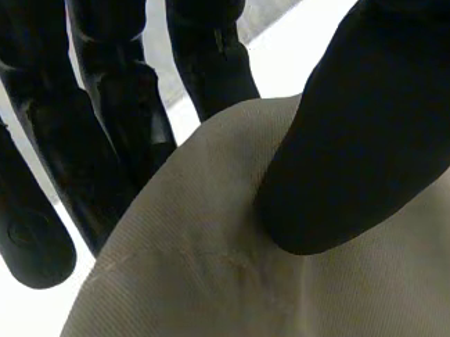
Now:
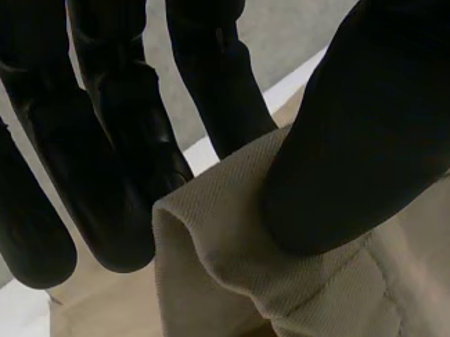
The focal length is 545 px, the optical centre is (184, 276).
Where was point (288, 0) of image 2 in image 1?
out of view
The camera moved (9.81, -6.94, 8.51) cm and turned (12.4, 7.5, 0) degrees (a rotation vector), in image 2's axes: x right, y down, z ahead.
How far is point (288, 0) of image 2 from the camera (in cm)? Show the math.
In image 1: out of view, so can't triangulate
Depth by eye ≈ 76.7 cm
